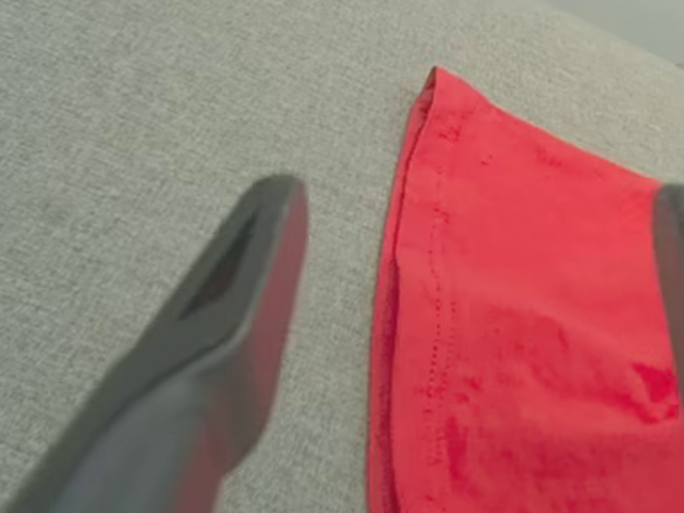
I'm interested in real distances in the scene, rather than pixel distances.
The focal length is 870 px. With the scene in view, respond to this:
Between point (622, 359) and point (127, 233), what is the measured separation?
15.7 cm

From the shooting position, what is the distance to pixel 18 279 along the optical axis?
243mm

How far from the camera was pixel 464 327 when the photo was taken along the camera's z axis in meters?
0.267

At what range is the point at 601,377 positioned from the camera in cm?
26.5

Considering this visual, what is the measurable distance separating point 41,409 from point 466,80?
237mm

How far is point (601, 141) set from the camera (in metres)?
0.392

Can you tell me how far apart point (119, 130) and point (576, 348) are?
16.3 centimetres

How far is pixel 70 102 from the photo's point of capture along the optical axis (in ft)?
0.956

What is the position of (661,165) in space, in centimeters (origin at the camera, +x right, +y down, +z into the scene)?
(15.0, -4.3, 39.3)

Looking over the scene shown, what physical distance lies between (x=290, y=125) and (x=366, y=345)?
0.315 feet

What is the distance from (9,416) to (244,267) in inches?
5.94

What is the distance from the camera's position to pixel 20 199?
10.23 inches

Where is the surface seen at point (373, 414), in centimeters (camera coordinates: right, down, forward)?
(0.9, 4.4, 24.9)

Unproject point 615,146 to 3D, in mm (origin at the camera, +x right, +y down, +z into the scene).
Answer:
(128, -52, 393)

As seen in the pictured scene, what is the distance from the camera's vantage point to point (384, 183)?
315mm

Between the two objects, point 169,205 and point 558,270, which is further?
point 558,270

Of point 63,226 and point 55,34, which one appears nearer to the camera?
point 63,226

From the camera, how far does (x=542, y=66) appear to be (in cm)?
42.7

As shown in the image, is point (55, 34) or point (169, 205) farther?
point (55, 34)

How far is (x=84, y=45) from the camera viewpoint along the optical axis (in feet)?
1.027
